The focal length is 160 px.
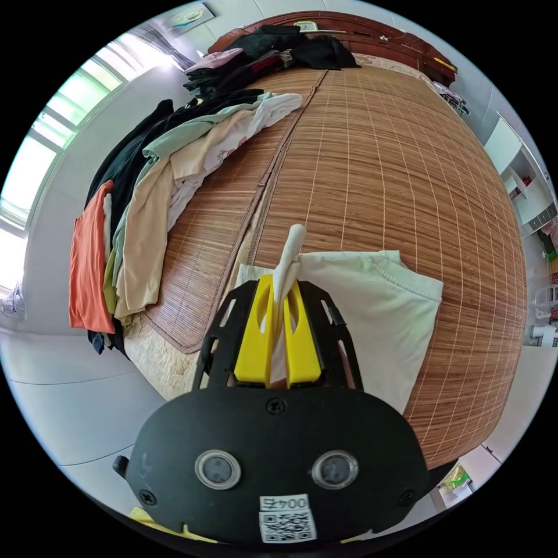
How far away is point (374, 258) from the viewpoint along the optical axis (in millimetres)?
222

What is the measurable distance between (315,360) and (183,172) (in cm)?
44.6

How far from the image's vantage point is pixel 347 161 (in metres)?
0.28

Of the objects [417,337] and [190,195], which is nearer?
[417,337]

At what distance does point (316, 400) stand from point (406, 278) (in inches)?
10.01

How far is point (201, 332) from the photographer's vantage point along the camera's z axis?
11.38 inches

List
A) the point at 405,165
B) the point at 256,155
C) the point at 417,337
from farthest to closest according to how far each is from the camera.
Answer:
the point at 256,155
the point at 405,165
the point at 417,337

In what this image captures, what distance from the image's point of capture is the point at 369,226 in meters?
0.25

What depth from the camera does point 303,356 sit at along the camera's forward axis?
6.8cm

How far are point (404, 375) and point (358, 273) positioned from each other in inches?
7.21

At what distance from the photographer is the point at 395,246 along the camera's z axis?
239 millimetres

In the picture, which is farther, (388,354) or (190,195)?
(190,195)

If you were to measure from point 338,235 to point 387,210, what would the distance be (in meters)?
0.12

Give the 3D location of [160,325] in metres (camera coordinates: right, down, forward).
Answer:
(-0.289, 0.098, 0.320)

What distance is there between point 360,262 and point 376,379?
0.599 feet

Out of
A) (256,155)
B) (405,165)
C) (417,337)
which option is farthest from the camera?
(256,155)

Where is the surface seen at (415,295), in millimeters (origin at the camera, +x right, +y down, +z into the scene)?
(213, 18, 204)

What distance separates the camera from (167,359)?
0.28m

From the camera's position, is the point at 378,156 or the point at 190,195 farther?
the point at 190,195

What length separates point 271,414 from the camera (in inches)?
1.67

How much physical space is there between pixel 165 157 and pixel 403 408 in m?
0.71

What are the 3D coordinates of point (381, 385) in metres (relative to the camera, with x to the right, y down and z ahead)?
(0.156, 0.157, 0.194)

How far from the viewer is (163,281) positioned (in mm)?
349
